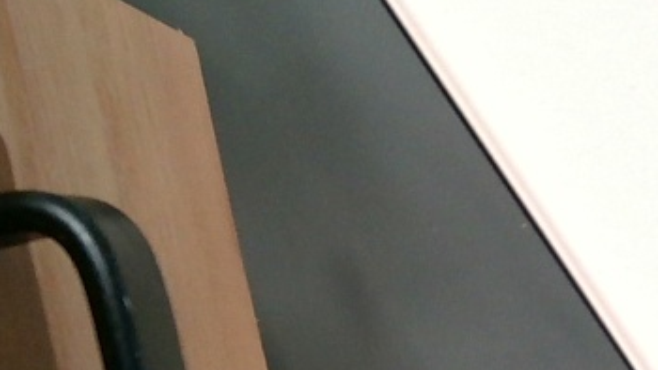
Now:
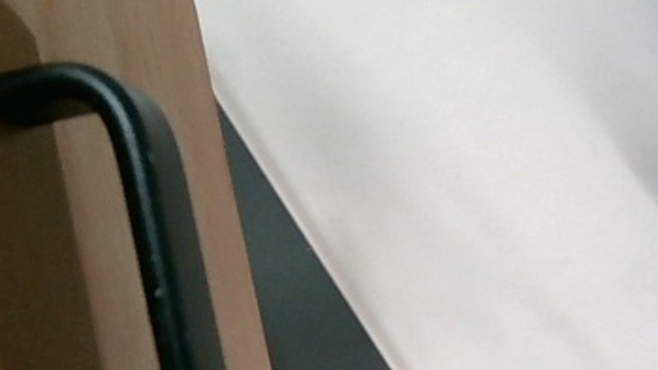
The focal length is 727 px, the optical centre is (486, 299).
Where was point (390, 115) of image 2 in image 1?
[621, 79]
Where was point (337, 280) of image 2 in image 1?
[561, 261]
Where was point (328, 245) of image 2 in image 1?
[550, 222]
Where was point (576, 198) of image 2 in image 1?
out of view
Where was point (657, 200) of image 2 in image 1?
out of view
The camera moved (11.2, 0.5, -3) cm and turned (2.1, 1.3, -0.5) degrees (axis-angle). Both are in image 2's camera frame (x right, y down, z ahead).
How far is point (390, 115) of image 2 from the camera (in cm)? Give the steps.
Match in image 1: (621, 79)
Lens distortion: small
With the camera's turn undone = (621, 79) rotated by (-2.1, -1.3, 0.5) degrees = (604, 110)
Disparity in x = 604 - 390 = 214 px
Pixels from centre = 604 - 486 = 118 px
Depth = (focal length · move right - pixels from centre · move ahead) / disparity = (727 · 11.2 - 118 · (-3)) / 214 = (8142.4 - (-354)) / 214 = 8496.4 / 214 = 39.7 cm
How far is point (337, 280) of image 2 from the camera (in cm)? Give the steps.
Match in image 1: (561, 261)
Lens distortion: small
With the camera's turn undone = (561, 261) rotated by (-2.1, -1.3, 0.5) degrees = (544, 288)
Disparity in x = 544 - 337 = 207 px
Pixels from centre = 544 - 486 = 58 px
Depth = (focal length · move right - pixels from centre · move ahead) / disparity = (727 · 11.2 - 58 · (-3)) / 207 = (8142.4 - (-174)) / 207 = 8316.4 / 207 = 40.2 cm
